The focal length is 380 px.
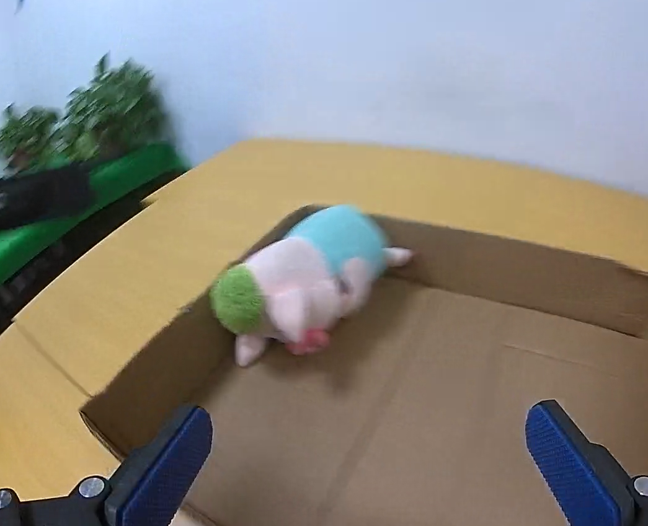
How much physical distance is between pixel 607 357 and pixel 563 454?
0.348 meters

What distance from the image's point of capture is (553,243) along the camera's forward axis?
503 mm

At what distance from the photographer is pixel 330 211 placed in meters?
0.409

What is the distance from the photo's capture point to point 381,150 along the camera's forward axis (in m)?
0.868

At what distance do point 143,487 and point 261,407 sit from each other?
0.926 feet

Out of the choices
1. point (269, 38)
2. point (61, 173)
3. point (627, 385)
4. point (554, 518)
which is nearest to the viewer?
point (61, 173)

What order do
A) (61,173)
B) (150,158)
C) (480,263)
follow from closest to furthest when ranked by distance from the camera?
(61,173) < (480,263) < (150,158)

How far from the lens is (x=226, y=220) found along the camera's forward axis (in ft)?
2.172

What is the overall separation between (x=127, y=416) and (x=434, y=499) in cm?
26.0

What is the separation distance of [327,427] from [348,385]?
0.162 ft

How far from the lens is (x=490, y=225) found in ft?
1.817

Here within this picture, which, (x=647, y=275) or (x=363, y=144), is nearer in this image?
(x=647, y=275)

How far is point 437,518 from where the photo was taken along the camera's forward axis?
0.755 feet

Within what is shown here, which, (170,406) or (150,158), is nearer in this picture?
(170,406)

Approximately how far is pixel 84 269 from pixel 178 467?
660 millimetres

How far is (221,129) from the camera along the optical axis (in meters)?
1.098

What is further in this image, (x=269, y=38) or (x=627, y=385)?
(x=269, y=38)

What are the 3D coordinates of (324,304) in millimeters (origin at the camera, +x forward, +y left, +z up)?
(337, 0, -37)

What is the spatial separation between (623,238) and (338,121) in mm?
695

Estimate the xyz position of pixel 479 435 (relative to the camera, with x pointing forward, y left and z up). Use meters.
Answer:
(0.282, -0.131, -0.148)

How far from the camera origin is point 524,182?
0.682 m

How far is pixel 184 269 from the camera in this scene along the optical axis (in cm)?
55.5

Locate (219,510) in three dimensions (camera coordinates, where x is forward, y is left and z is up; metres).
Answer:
(0.257, 0.092, -0.200)
